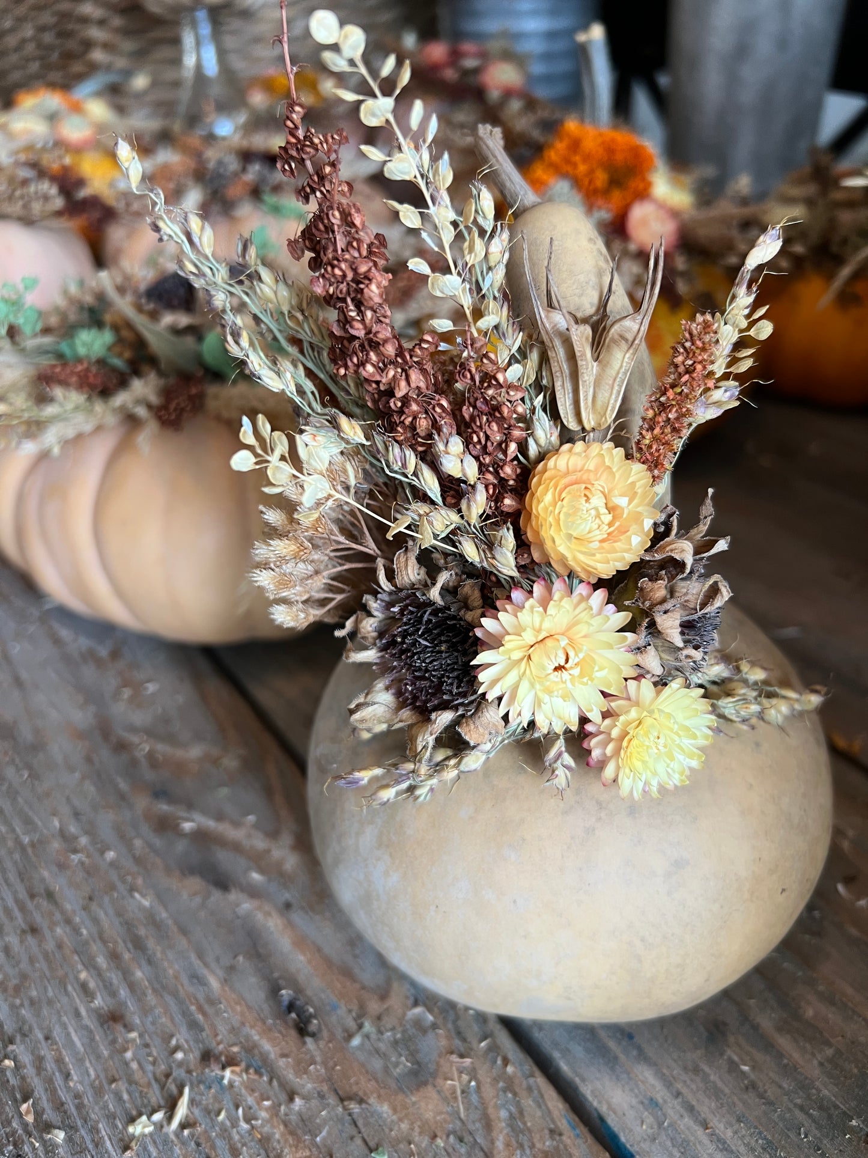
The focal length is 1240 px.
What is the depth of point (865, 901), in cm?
45.1
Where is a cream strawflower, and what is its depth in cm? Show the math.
Pixel: (554, 654)
Edges: (482, 687), (629, 621)
Span in the image = √((629 - 482)² + (687 - 621)²) = 161 px
True span ≈ 4.4 cm
Distance from the camera = focal length × true span / span in the image = 1240 × 4.4 / 161 = 33.9 cm
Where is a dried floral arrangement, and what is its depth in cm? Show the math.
Pixel: (488, 462)
Edges: (285, 16), (649, 792)
Span in the image = √((649 - 285)² + (792 - 16)²) = 857 px
True span ≈ 24.0 cm
Distance from the camera = focal length × true span / span in the image = 1240 × 24.0 / 857 = 34.7 cm
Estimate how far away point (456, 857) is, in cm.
37.9
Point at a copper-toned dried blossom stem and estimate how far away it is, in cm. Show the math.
Pixel: (361, 289)
Edges: (282, 36), (424, 449)
Span in the image = √((424 - 282)² + (449 - 36)²) = 437 px
True span ≈ 11.3 cm
Distance from the camera = focal length × true span / span in the image = 1240 × 11.3 / 437 = 32.1 cm
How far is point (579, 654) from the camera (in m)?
0.34
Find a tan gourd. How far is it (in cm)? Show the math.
Pixel: (576, 868)
Edges: (327, 877), (822, 854)
Span in the image = √((822 - 327)² + (877 - 854)²) = 496 px
True span ≈ 15.2 cm
Distance from the camera = focal length × true span / span in the image = 1240 × 15.2 / 496 = 38.0 cm
